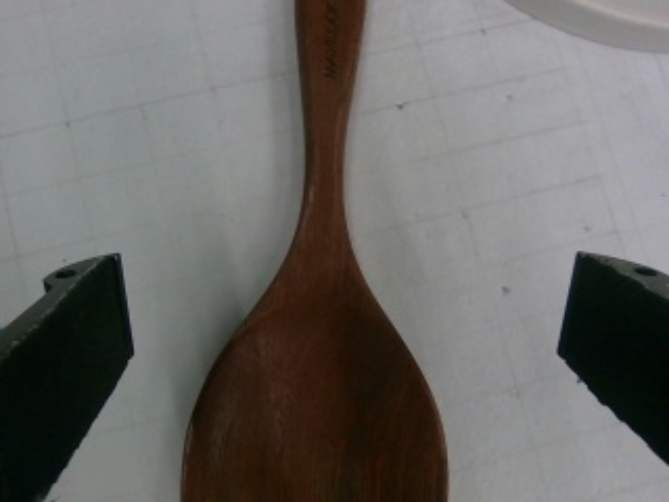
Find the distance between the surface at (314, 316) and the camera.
approximately 5.1 inches
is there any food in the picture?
no, none in view
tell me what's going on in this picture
a dark brown wooden spoon lies on a pale surface marked with faint grid lines and small dark specks. black gripper fingers come in from the left and right edges, and part of a white rounded object shows in the top right corner.
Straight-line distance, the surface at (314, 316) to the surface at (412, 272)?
approximately 1.4 inches
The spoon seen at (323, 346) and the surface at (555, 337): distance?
approximately 2.9 inches
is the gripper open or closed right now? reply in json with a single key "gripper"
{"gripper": "open"}
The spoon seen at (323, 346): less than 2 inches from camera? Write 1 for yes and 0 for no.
0
